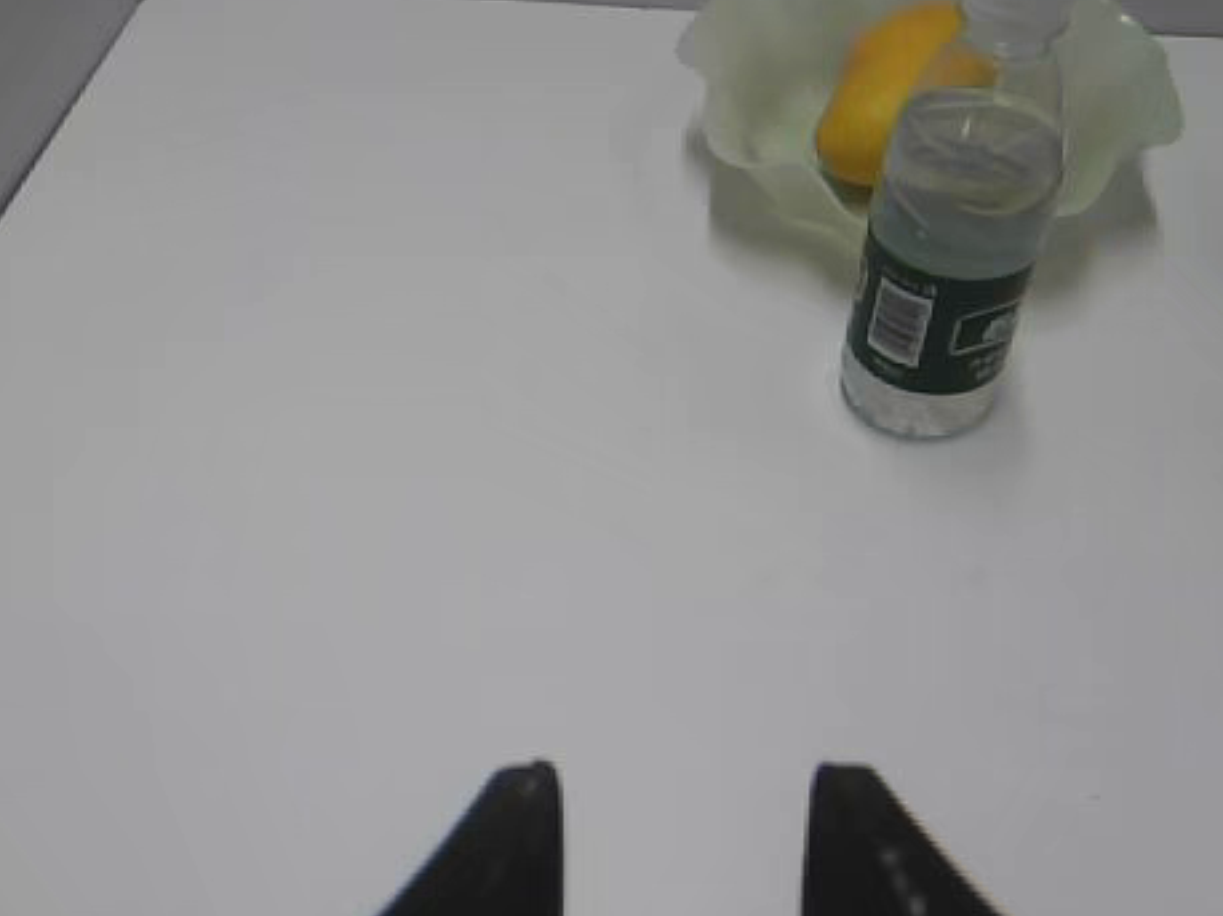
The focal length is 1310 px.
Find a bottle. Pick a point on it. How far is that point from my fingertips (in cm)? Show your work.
Where the fingertips would meet: pixel (682, 893), depth ≈ 12.0 cm
Bottle: pixel (962, 206), depth ≈ 41.4 cm
Forward = object depth - fingertip depth = 41.4 - 12.0 = 29.4 cm
Right of the fingertips ≈ 9.5 cm
Down from the fingertips ≈ -12.9 cm
Straight-line distance = sqrt(forward^2 + right^2 + down^2) = sqrt(29.4^2 + 9.5^2 + (-12.9)^2) = 33.5 cm
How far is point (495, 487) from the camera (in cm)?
46.7
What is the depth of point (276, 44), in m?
0.657
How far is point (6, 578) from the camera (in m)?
0.434
